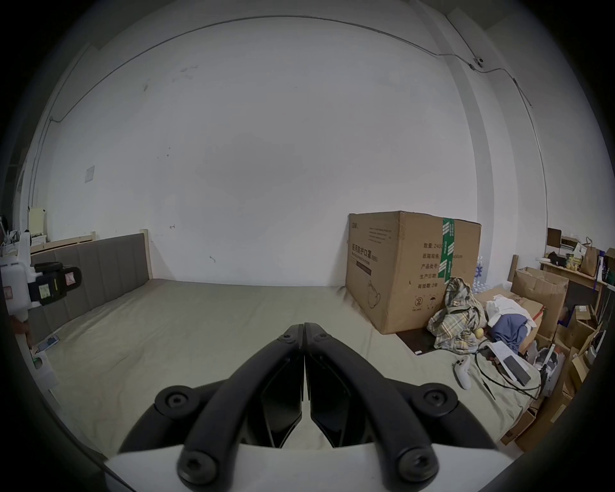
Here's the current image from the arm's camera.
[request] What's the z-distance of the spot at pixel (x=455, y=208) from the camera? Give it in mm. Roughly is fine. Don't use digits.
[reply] One thousand two hundred sixty-four millimetres.
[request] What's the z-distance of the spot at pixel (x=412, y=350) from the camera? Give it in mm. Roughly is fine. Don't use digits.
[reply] Five hundred thirty millimetres.
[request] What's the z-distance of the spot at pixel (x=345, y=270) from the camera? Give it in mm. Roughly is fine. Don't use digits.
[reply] One thousand two hundred fifty millimetres.
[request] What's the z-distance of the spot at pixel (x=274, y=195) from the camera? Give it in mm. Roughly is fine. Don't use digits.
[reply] One thousand one hundred twenty-nine millimetres.
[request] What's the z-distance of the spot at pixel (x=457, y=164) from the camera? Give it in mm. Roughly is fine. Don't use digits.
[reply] One thousand one hundred ninety-nine millimetres.
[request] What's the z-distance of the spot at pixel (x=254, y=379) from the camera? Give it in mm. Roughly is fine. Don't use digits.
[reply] Fifty-four millimetres.
